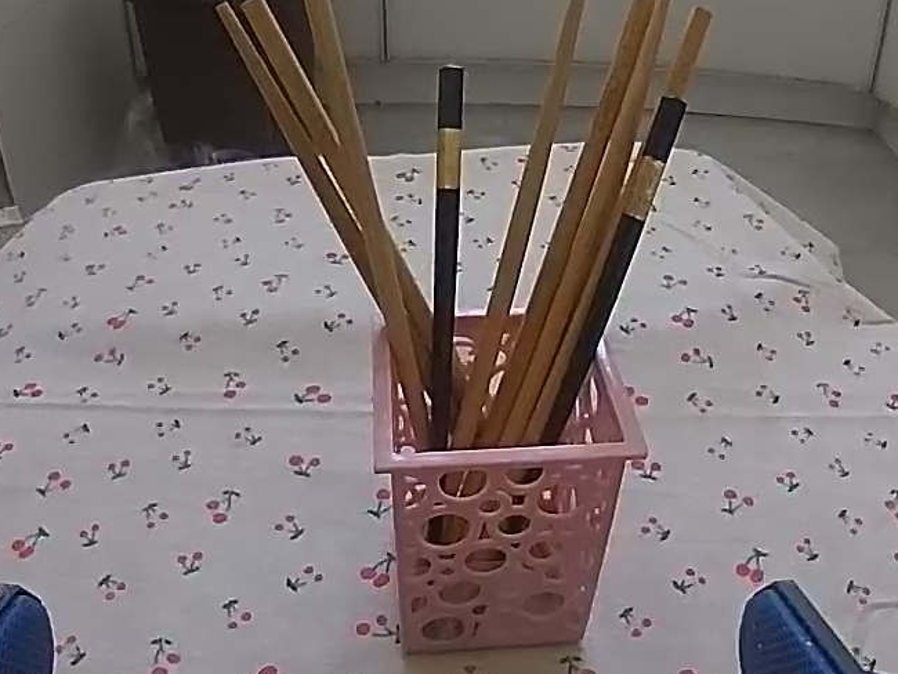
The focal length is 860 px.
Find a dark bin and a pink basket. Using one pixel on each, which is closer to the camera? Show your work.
Dark bin: pixel (205, 95), depth ≈ 99.2 cm
Pink basket: pixel (496, 532), depth ≈ 25.5 cm
Depths: 25.5 < 99.2
Answer: pink basket
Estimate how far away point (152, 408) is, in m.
0.402
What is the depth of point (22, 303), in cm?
47.7
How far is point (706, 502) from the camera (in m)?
0.347
